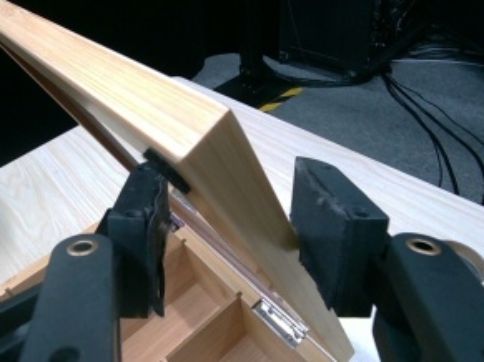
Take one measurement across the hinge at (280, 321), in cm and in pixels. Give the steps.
True size ≈ 3.8 cm
Edges: (258, 301), (301, 340)
Apparent size = √((301 - 258)² + (340 - 301)²) = 58 px
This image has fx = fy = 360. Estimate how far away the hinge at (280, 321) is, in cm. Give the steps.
Distance from the camera = focal length × true size / apparent size = 360 × 3.8 / 58 = 23.6 cm
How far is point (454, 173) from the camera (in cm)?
118.2
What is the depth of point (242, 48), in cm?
164.5
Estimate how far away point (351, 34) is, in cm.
159.5
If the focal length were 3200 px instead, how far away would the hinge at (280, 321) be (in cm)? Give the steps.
Distance from the camera = focal length × true size / apparent size = 3200 × 3.8 / 58 = 209.7 cm
